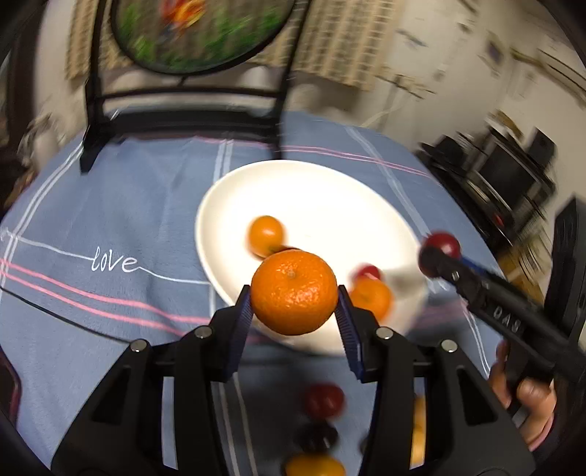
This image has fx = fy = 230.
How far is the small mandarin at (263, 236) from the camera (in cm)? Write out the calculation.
Actual size ≈ 3.6 cm
Opposite edges: (248, 244), (283, 226)
Size in the image = √((283 − 248)² + (244 − 226)²) = 39 px
Distance from the camera = focal length × actual size / size in the image = 230 × 3.6 / 39 = 21.2 cm
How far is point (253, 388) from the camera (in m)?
0.14
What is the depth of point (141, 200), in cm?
22.6
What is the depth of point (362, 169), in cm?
39.6
